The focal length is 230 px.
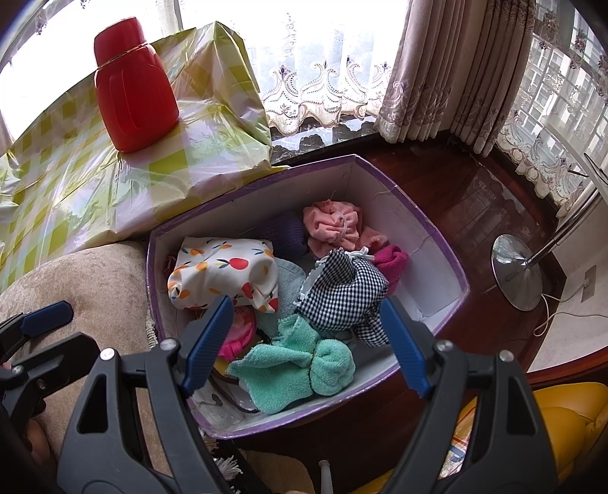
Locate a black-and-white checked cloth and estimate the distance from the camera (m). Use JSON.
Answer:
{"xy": [345, 288], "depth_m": 0.231}

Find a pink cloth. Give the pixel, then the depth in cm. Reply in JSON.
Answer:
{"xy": [334, 224], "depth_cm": 28.8}

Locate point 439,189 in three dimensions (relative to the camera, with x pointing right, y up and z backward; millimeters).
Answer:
(758, 269, -1167)

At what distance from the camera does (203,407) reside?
0.163 m

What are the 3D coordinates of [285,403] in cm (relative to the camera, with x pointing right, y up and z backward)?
(-2.0, -15.6, -17.7)

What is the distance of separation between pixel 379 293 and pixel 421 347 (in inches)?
6.44

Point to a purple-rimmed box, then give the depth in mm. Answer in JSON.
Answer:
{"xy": [243, 209], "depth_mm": 302}

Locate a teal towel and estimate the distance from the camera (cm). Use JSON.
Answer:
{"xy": [296, 364], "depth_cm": 18.7}

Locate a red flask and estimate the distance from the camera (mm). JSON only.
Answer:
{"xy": [133, 87], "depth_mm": 208}

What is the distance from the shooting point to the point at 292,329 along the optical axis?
204mm

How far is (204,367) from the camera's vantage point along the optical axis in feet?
0.241

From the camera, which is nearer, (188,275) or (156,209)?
(188,275)

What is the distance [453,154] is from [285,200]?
1.595 m

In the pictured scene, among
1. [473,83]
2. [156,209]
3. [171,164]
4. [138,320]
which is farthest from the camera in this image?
[473,83]

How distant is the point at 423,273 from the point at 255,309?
21.8cm

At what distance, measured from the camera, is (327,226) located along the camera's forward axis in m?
0.287

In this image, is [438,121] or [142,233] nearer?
[142,233]

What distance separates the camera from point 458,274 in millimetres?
225

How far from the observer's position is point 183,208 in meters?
0.239

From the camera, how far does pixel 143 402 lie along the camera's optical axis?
11.0 centimetres

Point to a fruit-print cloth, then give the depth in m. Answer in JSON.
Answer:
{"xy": [224, 269], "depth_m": 0.211}

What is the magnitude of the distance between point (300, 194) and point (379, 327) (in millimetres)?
207

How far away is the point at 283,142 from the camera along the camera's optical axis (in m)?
1.090
